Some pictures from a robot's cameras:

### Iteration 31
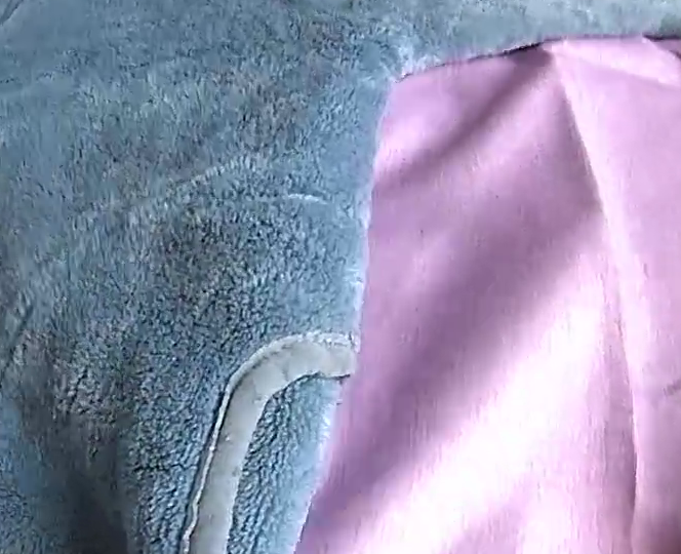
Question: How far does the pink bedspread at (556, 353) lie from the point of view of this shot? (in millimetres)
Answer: 163

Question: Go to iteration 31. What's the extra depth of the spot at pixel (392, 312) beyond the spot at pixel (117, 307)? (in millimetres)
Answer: 28


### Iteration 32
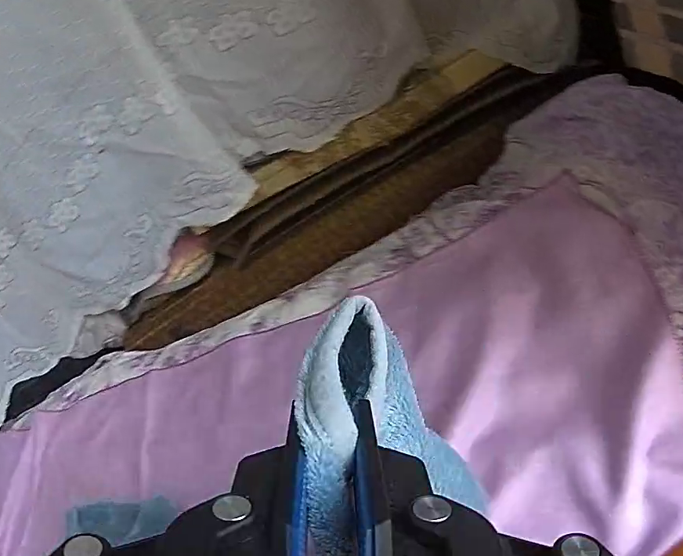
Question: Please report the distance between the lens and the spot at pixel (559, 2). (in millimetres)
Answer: 446

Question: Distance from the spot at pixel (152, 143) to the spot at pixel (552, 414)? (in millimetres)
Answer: 439


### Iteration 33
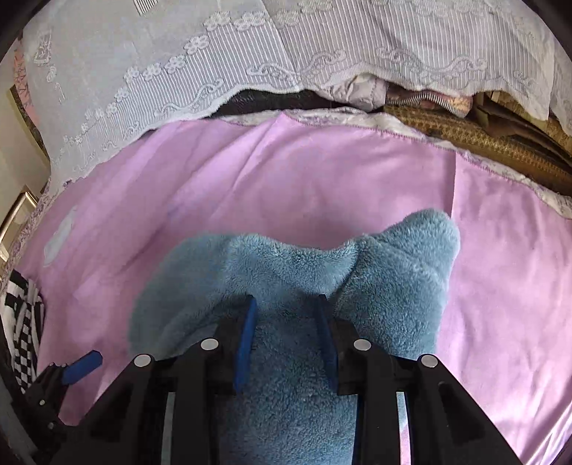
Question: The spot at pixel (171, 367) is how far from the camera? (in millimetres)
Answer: 64

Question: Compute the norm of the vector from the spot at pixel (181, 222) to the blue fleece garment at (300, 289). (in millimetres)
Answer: 201

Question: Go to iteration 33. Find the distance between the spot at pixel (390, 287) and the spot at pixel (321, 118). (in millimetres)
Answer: 288

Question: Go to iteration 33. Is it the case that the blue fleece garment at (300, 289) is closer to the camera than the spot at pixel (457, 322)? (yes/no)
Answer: Yes.

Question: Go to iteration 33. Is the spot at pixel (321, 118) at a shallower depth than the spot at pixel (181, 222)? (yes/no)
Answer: No.

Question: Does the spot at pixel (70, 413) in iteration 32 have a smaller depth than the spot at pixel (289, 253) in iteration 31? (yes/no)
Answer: No.

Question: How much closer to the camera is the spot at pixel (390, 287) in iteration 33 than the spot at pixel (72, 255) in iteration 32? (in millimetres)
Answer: 439

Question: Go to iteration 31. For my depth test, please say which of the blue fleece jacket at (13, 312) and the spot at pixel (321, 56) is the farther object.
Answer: spot at pixel (321, 56)

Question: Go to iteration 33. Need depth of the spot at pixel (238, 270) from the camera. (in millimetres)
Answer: 115

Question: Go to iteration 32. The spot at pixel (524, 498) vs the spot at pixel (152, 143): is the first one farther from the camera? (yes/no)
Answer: No.

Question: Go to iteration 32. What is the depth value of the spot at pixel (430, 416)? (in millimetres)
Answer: 320

